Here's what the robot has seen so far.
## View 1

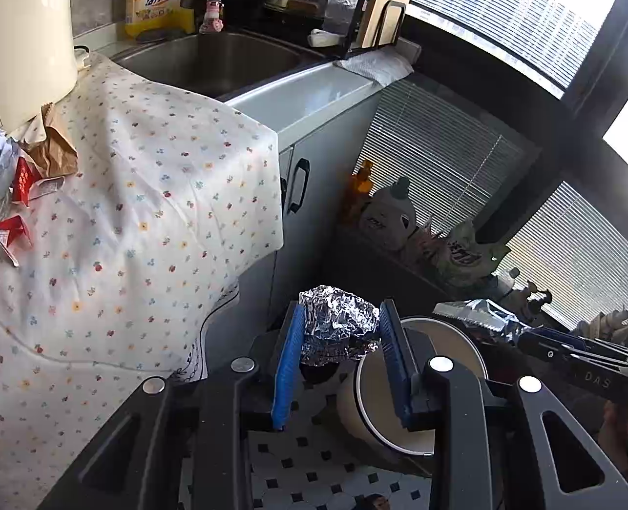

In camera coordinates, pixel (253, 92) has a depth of 36.3 centimetres.
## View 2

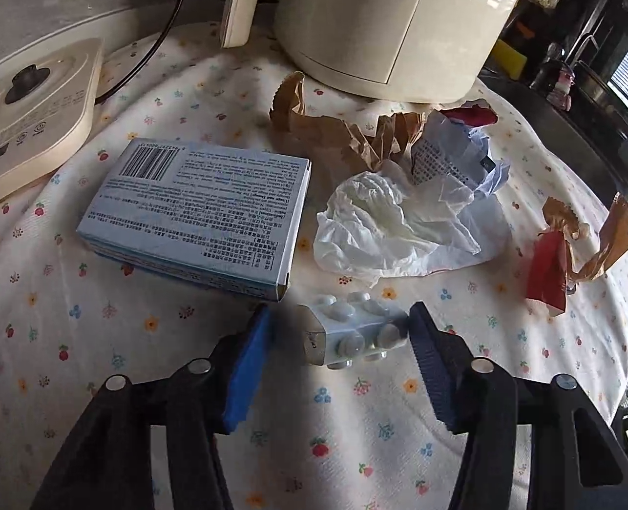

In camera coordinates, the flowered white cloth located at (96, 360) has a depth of 10.4 centimetres.
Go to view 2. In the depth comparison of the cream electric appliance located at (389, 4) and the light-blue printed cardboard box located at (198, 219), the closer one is the light-blue printed cardboard box.
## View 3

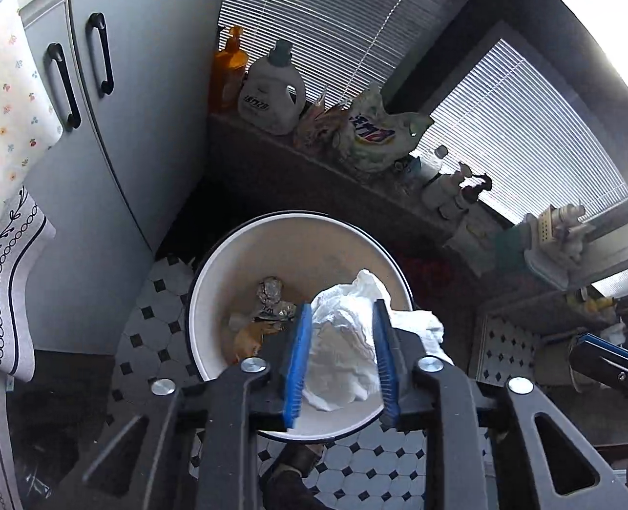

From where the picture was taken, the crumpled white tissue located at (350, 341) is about 12.9 centimetres away.
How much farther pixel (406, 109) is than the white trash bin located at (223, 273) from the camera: 34.1 centimetres.
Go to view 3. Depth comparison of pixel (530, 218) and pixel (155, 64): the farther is pixel (530, 218).
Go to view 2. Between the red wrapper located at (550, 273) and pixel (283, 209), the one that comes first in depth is pixel (283, 209).
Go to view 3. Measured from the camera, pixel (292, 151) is 73.8 centimetres away.
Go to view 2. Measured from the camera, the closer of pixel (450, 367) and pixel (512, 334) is pixel (450, 367).
